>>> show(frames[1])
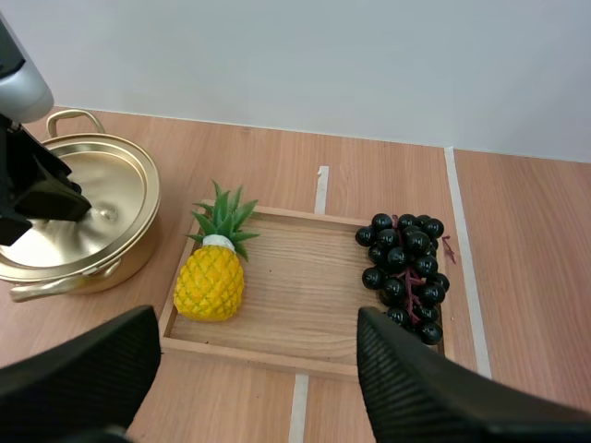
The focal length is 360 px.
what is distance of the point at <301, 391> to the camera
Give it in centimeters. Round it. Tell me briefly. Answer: Roughly 31 centimeters from the viewpoint.
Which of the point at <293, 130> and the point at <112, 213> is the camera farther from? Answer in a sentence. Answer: I think the point at <293, 130>.
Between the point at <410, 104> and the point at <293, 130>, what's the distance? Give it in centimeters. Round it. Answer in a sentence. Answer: The distance is about 15 centimeters.
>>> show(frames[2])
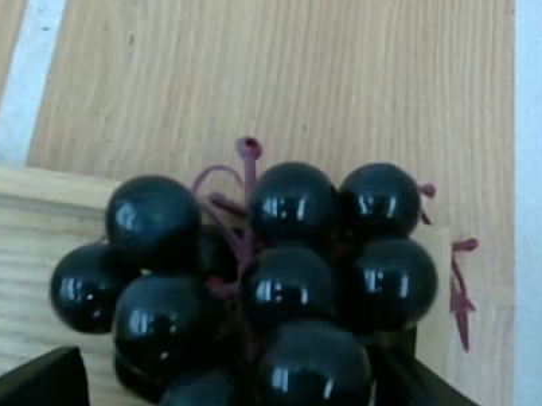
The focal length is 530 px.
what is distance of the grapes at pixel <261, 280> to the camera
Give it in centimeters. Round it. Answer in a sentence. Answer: It's 10 centimeters away.
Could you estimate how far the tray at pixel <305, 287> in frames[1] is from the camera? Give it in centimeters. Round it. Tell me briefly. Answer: About 36 centimeters.
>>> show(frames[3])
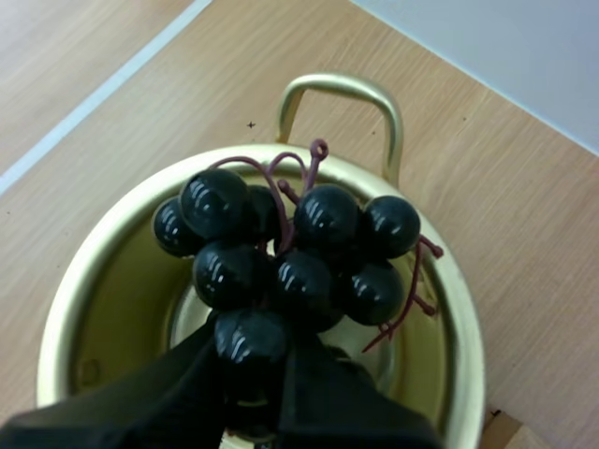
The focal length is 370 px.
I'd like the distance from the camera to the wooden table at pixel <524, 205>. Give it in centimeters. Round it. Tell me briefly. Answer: 21 centimeters, roughly.
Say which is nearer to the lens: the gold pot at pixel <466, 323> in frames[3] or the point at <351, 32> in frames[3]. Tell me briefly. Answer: The gold pot at pixel <466, 323> in frames[3].
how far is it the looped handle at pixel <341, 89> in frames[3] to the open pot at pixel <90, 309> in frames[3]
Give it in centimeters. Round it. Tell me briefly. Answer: Around 14 centimeters.
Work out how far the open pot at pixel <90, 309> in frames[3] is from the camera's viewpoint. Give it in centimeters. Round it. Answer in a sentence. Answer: It's roughly 15 centimeters from the lens.
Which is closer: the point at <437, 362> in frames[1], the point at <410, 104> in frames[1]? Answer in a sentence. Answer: The point at <437, 362> in frames[1] is the nearer one.
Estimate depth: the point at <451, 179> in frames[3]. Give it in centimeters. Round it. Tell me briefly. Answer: 22 centimeters from the camera.
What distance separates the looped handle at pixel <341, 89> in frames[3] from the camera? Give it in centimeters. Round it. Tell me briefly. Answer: 14 centimeters, roughly.
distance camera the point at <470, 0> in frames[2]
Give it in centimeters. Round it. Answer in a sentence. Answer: Its depth is about 18 centimeters.
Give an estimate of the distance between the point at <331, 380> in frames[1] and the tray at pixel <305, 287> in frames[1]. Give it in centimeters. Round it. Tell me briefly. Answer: About 9 centimeters apart.
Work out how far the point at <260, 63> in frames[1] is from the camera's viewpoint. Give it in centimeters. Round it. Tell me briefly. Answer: Estimated at 41 centimeters.
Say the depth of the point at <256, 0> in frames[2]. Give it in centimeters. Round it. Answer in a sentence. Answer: The depth is 18 centimeters.
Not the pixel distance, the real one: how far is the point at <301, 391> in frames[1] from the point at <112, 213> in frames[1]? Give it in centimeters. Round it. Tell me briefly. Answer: About 23 centimeters apart.
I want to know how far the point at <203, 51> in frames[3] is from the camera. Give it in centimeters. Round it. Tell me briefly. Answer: About 26 centimeters.
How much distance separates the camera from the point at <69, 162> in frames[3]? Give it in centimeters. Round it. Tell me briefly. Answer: Close to 25 centimeters.
